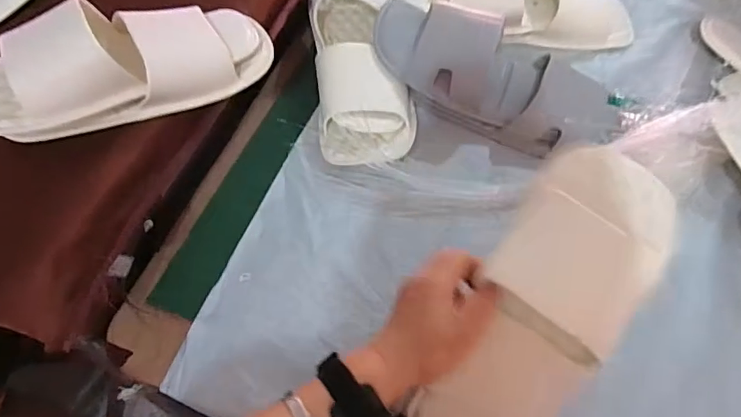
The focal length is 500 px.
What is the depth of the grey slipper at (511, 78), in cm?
56.0
